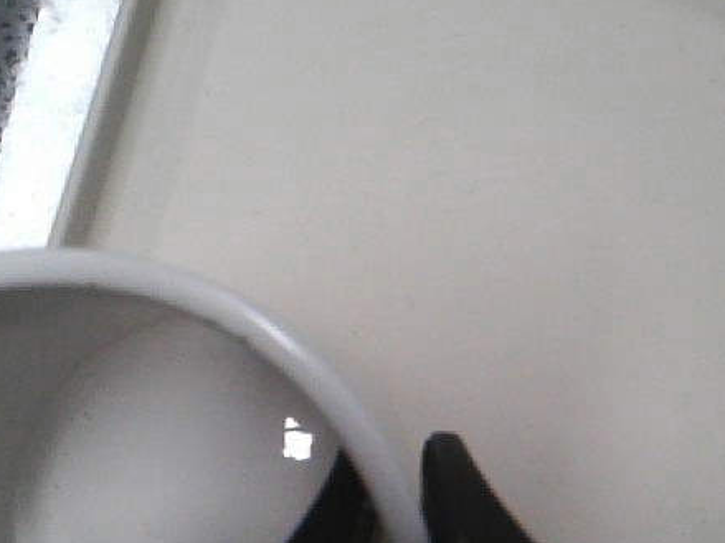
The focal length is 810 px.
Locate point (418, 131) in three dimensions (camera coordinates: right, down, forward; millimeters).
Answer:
(14, -36, 206)

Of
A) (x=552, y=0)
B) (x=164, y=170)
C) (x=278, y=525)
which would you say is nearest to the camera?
(x=278, y=525)

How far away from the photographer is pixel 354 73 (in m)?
0.204

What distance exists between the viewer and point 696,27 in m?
0.221

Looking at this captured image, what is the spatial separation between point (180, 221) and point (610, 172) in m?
0.111

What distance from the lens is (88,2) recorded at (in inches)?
7.68

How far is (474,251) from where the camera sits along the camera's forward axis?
206mm

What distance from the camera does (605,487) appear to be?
208mm

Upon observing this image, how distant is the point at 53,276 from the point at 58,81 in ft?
0.359

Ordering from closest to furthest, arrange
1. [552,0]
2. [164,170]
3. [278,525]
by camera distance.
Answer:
[278,525] < [164,170] < [552,0]

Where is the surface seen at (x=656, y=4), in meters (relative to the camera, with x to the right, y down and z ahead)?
(0.080, -0.072, 0.220)

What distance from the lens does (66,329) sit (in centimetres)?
13.4

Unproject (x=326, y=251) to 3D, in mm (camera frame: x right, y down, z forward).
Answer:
(-9, -5, 199)

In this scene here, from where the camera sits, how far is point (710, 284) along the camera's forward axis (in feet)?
0.712

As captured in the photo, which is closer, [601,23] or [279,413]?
[279,413]

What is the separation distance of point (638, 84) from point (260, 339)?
15.2 cm

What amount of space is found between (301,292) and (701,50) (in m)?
0.128

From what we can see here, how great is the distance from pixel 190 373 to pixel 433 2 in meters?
0.115

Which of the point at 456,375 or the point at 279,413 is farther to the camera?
the point at 456,375

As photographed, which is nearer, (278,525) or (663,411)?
(278,525)

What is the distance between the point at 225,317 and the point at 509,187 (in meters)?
0.121

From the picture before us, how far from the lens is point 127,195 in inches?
7.57

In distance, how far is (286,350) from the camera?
0.116 meters
